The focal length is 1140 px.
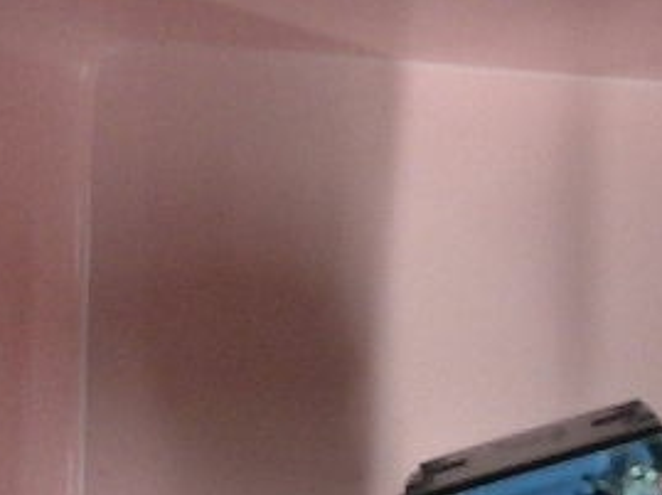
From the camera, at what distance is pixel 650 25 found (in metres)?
0.18

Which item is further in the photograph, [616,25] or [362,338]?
[362,338]

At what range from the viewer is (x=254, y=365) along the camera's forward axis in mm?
230

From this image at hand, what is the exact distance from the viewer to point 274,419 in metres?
0.23

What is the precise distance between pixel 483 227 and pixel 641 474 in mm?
93

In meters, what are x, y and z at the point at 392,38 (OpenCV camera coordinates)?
(0.011, -0.037, 0.210)

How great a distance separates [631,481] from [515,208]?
94 mm

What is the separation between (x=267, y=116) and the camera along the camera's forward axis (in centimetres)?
22.8

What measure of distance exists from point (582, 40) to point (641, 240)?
45 mm

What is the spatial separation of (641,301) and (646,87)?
41 millimetres

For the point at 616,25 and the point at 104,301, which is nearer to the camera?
the point at 616,25

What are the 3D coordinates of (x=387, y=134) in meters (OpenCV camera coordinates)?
(0.011, -0.022, 0.225)

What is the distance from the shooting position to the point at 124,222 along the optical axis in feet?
0.76

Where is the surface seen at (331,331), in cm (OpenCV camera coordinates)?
(0.0, 1.6, 22.7)

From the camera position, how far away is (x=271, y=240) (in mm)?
229

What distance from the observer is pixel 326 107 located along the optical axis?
0.23 metres

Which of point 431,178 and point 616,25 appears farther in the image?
point 431,178

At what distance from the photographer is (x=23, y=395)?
223 millimetres

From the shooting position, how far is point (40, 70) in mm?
223

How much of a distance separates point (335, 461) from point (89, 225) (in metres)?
0.07

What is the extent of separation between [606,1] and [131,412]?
124 mm
